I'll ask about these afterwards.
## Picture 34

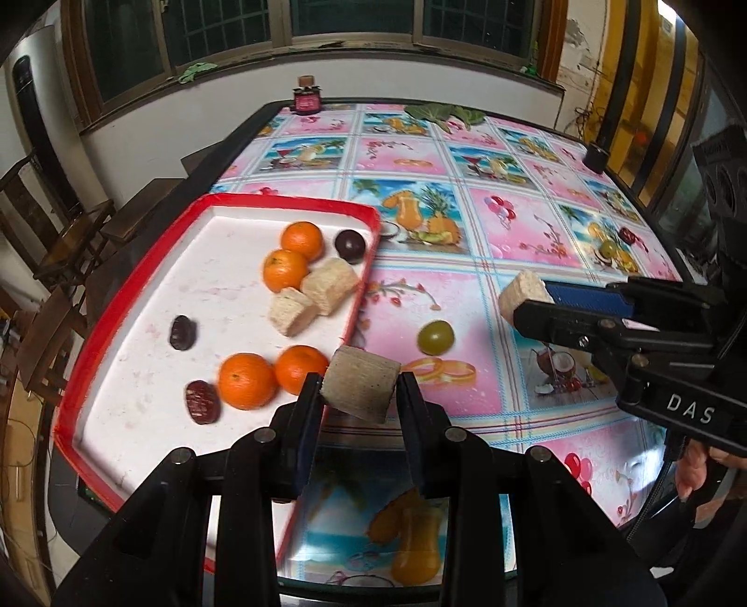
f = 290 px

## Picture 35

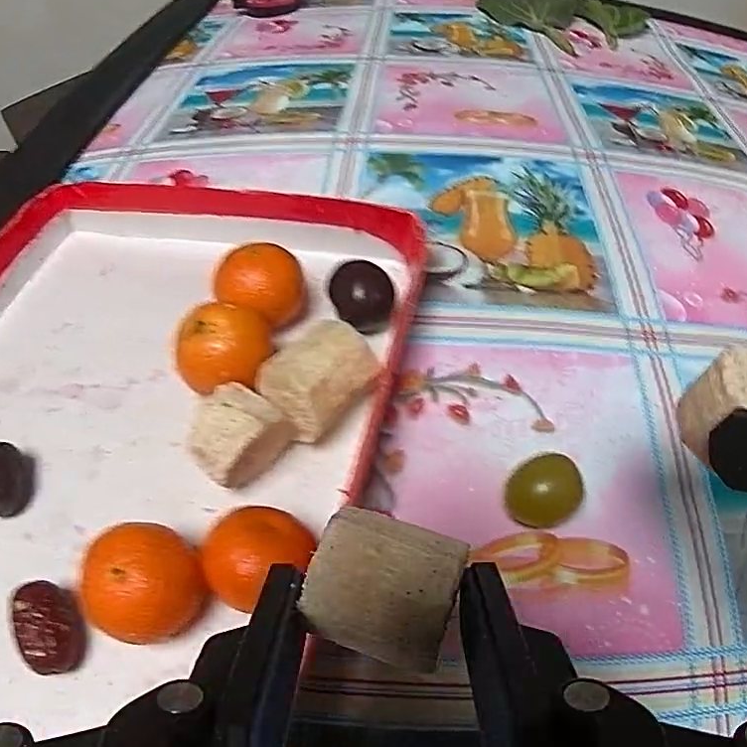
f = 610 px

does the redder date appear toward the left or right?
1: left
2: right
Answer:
1
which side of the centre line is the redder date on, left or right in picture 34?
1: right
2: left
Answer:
2
